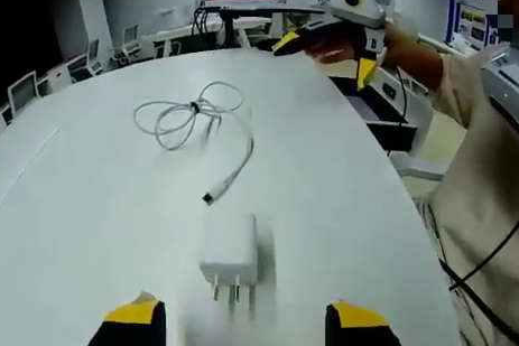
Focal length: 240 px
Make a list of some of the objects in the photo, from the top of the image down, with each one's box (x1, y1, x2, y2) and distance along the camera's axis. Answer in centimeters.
- office chair: [121, 25, 141, 62], 316.9 cm
- office chair: [86, 39, 104, 76], 246.5 cm
- white power adapter: [200, 209, 258, 300], 13.4 cm

